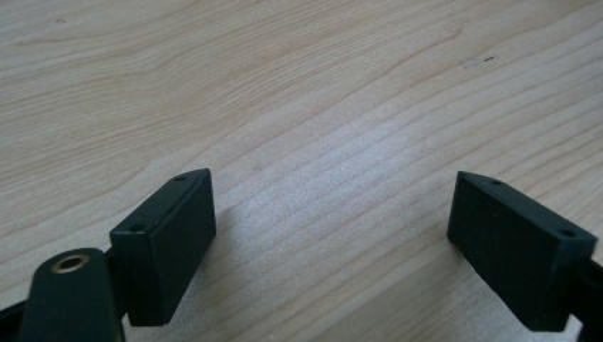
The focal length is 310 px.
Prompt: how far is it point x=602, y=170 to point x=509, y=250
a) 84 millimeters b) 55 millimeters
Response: a) 84 millimeters

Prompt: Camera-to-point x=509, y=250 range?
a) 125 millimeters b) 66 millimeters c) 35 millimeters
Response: b) 66 millimeters

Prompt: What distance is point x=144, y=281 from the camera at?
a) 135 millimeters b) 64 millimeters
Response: b) 64 millimeters

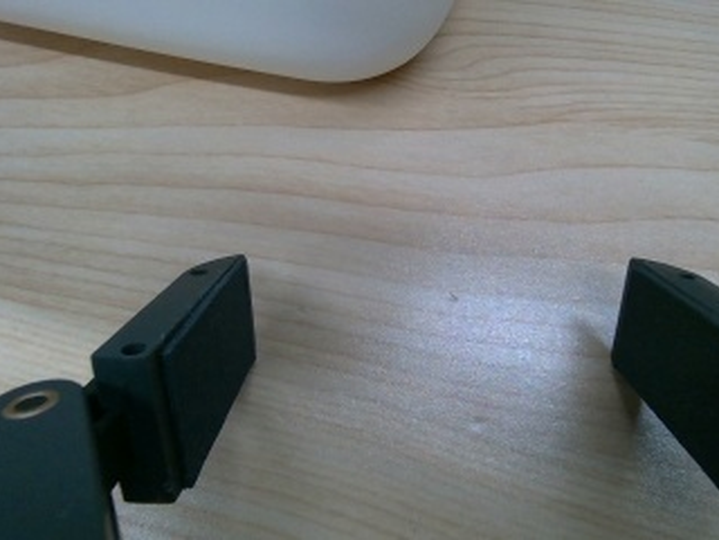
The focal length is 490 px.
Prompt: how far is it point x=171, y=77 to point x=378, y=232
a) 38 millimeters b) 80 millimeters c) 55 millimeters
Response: b) 80 millimeters

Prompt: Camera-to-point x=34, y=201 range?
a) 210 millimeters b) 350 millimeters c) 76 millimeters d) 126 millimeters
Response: d) 126 millimeters

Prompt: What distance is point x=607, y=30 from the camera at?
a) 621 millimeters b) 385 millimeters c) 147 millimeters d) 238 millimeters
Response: c) 147 millimeters

